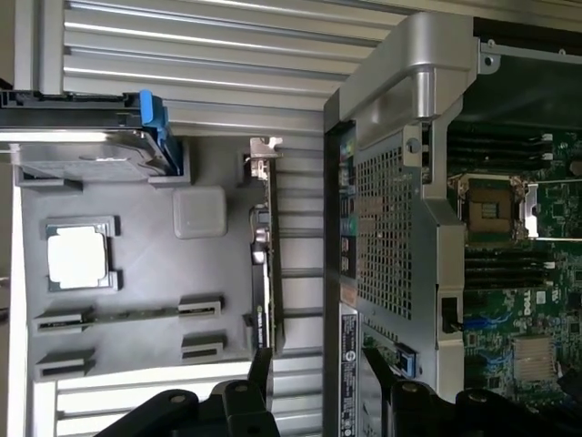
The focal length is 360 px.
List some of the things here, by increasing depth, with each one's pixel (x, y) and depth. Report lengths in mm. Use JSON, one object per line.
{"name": "hard drive", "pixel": [126, 137], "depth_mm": 185}
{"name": "gray plastic tray", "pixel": [157, 269], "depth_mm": 321}
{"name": "green motherboard", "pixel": [516, 193], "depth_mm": 376}

